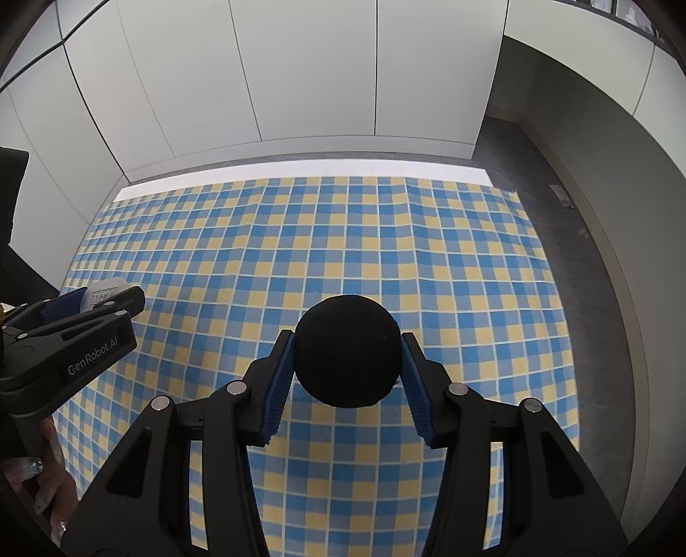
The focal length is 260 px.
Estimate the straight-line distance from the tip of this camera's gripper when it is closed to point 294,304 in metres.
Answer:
0.077

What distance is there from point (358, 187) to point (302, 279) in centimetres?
11.4

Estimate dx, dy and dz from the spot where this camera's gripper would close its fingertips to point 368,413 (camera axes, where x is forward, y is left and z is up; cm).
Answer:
(2.4, -1.5, -5.6)

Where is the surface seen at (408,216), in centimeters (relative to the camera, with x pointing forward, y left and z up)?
(23.4, -5.9, 5.0)

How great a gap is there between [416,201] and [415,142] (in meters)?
0.881

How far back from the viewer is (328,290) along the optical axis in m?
0.200

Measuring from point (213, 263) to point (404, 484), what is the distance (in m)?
0.231

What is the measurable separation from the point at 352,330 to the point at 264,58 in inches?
38.12

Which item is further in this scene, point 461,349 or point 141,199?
point 141,199

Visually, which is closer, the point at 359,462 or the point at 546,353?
the point at 359,462

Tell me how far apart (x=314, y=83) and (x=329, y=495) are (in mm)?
1028

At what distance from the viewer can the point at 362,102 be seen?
823mm

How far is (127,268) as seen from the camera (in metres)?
0.220

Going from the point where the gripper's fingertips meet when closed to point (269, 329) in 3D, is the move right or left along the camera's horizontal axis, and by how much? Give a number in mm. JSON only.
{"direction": "left", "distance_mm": 56}

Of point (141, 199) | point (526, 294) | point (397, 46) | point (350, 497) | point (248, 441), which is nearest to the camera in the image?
point (248, 441)

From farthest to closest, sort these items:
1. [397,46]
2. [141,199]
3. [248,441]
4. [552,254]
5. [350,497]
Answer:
[552,254] > [397,46] > [141,199] > [350,497] > [248,441]

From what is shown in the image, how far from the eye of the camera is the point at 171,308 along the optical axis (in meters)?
0.195

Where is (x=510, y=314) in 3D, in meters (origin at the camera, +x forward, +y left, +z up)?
(0.182, -0.134, -0.036)

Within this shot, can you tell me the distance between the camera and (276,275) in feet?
0.683

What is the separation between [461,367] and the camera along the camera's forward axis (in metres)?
0.164

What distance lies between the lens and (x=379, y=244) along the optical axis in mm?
220

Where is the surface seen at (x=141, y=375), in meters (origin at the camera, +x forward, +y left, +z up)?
(0.162, 0.172, -0.089)

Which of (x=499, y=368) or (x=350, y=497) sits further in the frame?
(x=499, y=368)

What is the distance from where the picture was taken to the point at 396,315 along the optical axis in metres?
0.187

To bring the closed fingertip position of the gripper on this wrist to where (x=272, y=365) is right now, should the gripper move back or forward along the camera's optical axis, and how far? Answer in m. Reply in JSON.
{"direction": "back", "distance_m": 0.042}

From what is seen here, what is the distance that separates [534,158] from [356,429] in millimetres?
1521

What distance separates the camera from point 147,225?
251 millimetres
